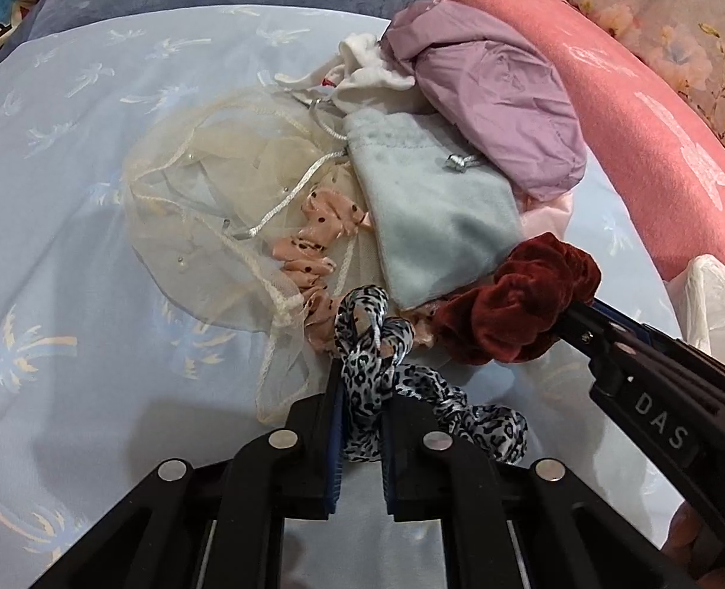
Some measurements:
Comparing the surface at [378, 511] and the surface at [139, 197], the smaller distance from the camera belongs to the surface at [378, 511].
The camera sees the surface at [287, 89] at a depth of 0.219 meters.
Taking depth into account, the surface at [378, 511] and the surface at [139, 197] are 0.182 meters apart.
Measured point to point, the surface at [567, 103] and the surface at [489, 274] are 0.107 meters apart.
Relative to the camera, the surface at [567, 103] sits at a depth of 0.152 meters.
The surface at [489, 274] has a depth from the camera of 0.154 meters.
